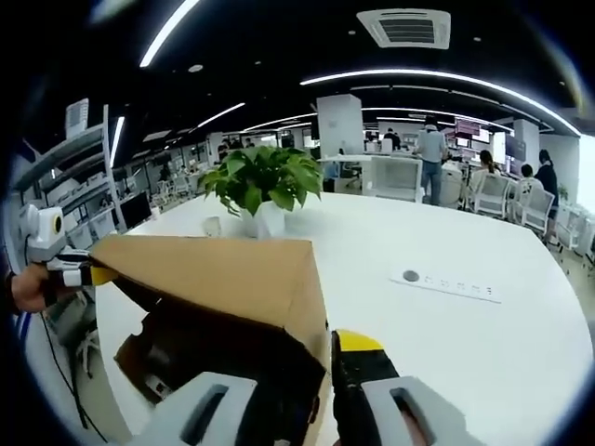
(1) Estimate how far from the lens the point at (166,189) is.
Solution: ~4223 millimetres
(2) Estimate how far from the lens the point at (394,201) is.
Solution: ~880 millimetres
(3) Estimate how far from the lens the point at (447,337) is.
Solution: ~239 millimetres
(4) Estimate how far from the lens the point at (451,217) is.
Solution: ~664 millimetres
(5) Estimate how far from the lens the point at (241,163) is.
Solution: ~443 millimetres
